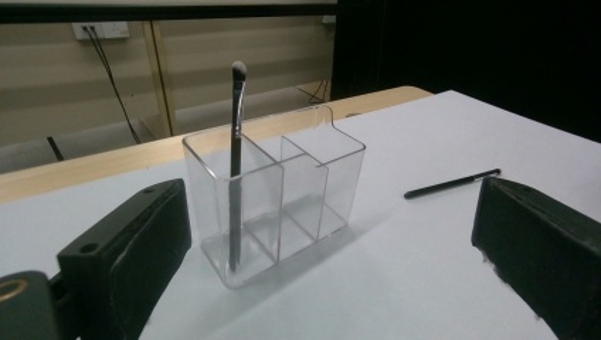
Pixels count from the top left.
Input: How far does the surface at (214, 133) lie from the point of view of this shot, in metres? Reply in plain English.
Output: The surface at (214, 133) has a depth from the camera of 0.22 metres.
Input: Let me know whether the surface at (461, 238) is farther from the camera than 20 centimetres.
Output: yep
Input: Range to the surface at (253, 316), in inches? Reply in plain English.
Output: The surface at (253, 316) lies at roughly 8 inches from the camera.
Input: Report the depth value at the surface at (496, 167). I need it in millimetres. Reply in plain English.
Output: The range from the camera to the surface at (496, 167) is 398 millimetres.
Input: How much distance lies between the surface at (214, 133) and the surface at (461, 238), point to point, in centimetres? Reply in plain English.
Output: Taking depth into account, the surface at (214, 133) and the surface at (461, 238) are 24 centimetres apart.
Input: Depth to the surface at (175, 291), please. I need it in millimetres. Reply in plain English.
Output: The surface at (175, 291) sits 222 millimetres from the camera.
